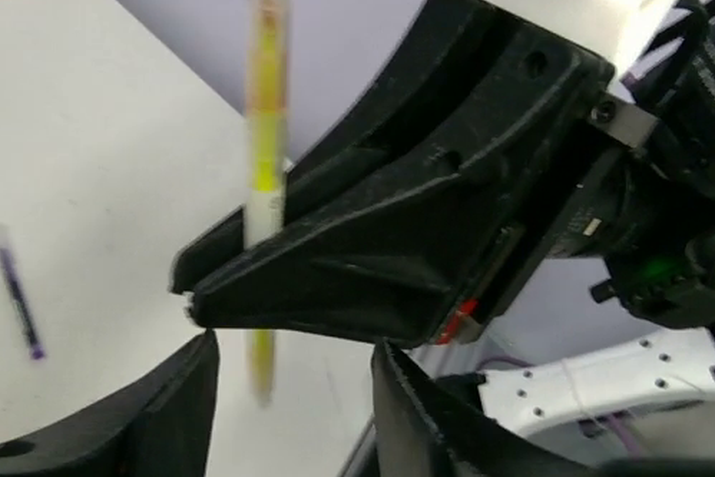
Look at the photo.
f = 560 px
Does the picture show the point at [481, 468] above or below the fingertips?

below

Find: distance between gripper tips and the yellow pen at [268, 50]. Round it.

7 cm

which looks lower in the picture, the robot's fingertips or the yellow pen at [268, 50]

the robot's fingertips

